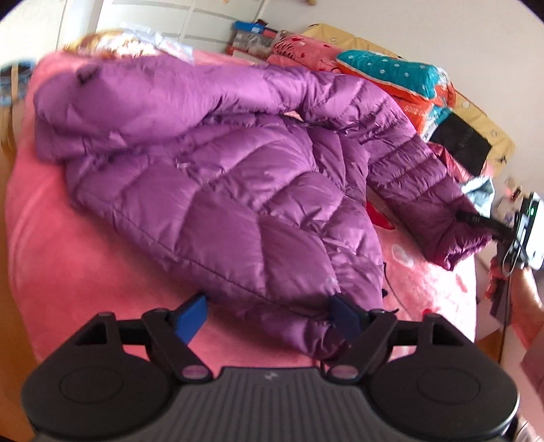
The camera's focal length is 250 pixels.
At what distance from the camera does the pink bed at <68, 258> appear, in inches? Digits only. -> 5.4
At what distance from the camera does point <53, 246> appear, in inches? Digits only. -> 5.4
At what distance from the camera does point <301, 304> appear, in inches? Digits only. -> 5.2
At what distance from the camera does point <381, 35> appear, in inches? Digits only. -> 52.9
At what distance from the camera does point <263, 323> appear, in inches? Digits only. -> 5.3
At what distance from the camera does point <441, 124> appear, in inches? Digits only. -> 43.4
